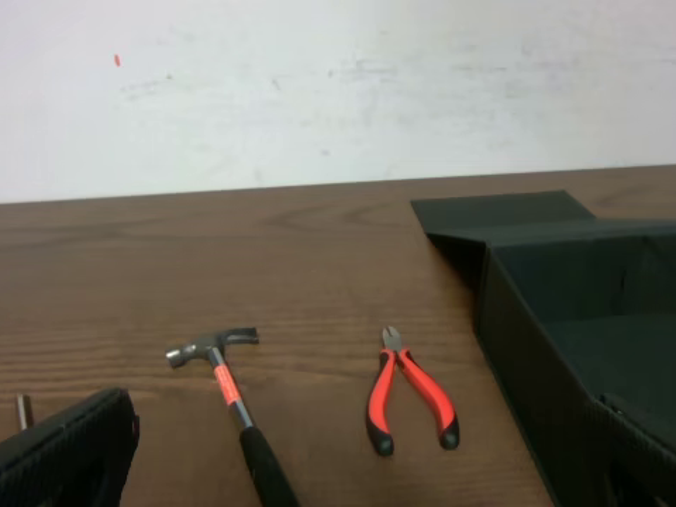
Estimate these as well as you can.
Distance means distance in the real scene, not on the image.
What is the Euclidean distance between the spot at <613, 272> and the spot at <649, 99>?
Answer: approximately 376 millimeters
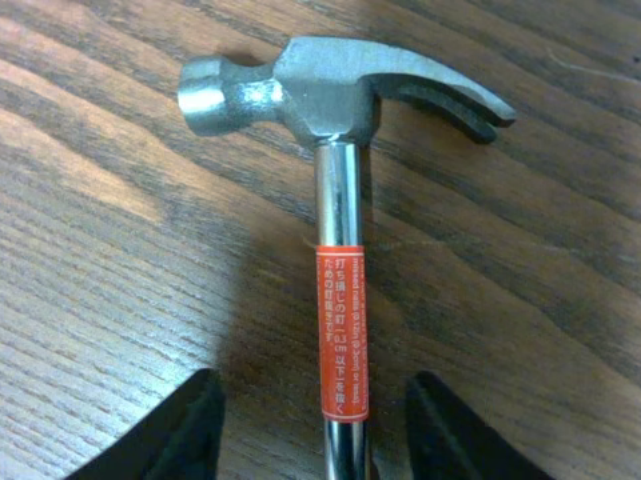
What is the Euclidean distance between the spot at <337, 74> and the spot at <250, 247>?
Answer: approximately 43 millimeters
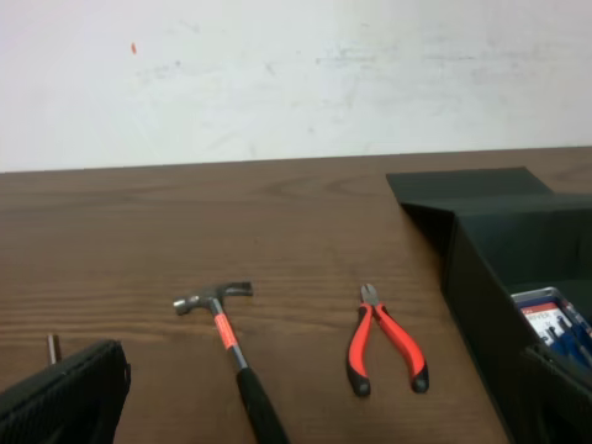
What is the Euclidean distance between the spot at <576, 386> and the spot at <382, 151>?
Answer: approximately 555 millimeters
